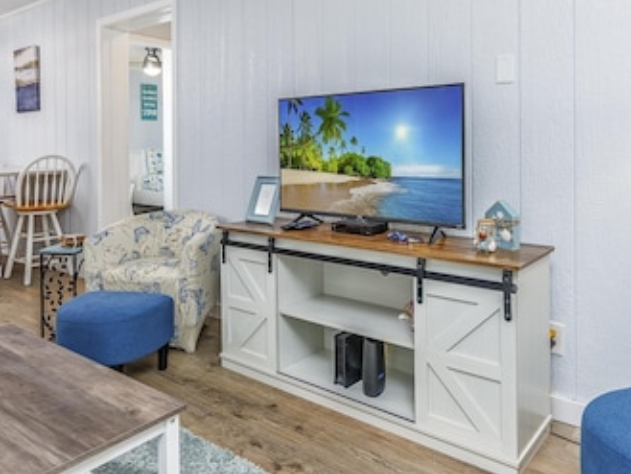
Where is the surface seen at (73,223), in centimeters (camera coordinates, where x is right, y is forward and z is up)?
(-212, 465, 13)

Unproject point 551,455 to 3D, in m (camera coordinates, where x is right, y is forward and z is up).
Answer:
(0.85, 2.10, -0.78)

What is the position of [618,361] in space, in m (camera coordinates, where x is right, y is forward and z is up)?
(1.13, 2.13, -0.45)

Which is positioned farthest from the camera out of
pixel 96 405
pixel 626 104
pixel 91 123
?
pixel 91 123

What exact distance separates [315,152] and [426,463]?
1400 mm

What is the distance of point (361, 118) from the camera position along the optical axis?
241cm

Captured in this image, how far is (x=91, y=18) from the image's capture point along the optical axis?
4152 mm

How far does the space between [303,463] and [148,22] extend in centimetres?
333

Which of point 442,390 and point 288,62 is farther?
point 288,62

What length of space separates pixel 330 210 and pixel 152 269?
43.4 inches

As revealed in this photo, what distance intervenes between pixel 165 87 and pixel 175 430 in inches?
242

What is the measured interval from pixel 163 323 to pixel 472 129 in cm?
173

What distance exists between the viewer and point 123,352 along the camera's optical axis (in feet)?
8.27

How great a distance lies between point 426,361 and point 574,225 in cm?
78

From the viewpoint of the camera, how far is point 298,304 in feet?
8.57

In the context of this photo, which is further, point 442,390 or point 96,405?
point 442,390

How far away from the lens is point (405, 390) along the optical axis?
242 centimetres

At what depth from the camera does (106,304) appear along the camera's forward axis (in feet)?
8.56

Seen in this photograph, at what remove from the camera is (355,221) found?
98.6 inches

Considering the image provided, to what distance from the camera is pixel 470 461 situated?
2032 mm

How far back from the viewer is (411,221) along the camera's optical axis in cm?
231

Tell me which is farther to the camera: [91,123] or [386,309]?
[91,123]

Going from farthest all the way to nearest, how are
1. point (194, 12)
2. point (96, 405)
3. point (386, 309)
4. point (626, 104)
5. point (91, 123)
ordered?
1. point (91, 123)
2. point (194, 12)
3. point (386, 309)
4. point (626, 104)
5. point (96, 405)
